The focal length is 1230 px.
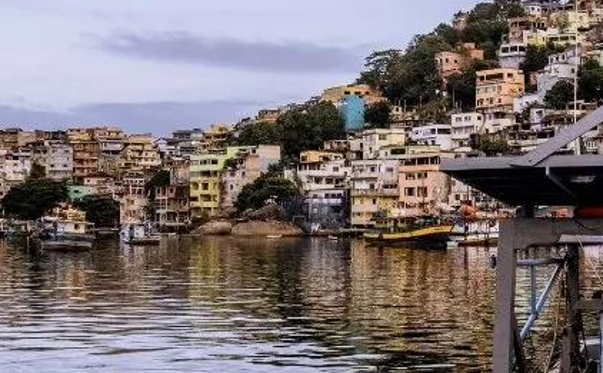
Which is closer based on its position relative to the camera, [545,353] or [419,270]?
[545,353]

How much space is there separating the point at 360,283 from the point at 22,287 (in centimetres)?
1704

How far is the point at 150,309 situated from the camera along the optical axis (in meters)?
48.9

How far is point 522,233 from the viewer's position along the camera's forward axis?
43.7 ft

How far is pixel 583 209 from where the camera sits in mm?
13111

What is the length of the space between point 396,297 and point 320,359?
2125 cm

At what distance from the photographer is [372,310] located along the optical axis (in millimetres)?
46986

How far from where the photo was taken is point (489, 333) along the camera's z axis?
38.2 metres

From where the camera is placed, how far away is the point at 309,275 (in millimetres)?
71317

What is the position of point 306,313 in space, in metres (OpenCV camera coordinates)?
(0.20, 4.72, 46.08)

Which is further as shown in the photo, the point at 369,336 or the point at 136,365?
the point at 369,336

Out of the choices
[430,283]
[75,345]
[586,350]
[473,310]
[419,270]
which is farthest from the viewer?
[419,270]

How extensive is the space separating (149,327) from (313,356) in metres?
9.67

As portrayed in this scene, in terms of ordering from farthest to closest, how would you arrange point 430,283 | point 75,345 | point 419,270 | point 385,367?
point 419,270 > point 430,283 > point 75,345 > point 385,367

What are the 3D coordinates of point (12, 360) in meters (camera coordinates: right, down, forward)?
(-7.52, 4.53, 32.71)

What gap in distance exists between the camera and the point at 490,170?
12889mm

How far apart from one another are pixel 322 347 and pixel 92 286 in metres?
30.5

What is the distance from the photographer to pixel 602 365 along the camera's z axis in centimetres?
1392

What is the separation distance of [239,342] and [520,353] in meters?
22.7

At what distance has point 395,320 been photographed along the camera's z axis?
42.7 metres

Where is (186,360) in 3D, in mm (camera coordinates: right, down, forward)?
(-2957, 4497, 32231)

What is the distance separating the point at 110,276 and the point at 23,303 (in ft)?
65.7

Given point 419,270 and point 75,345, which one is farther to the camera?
point 419,270
